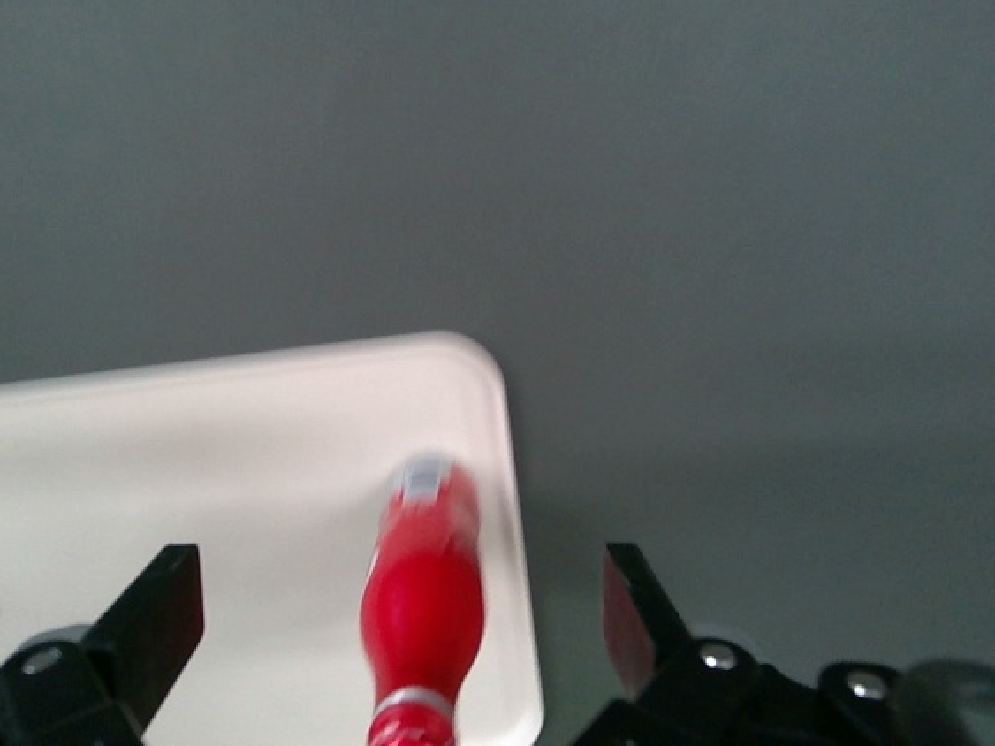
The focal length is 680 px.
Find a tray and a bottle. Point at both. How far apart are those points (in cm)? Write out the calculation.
Tray: pixel (131, 464), depth ≈ 38.0 cm
Bottle: pixel (426, 596), depth ≈ 25.5 cm
Difference across the image ≈ 16.9 cm
Depth difference = 38.0 − 25.5 = 12.5 cm
Straight-line distance = √(difference across the image² + depth difference²) = √(16.9² + 12.5²) = 21.0 cm
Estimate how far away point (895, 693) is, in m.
0.084
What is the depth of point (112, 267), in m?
0.358
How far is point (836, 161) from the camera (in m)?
0.345
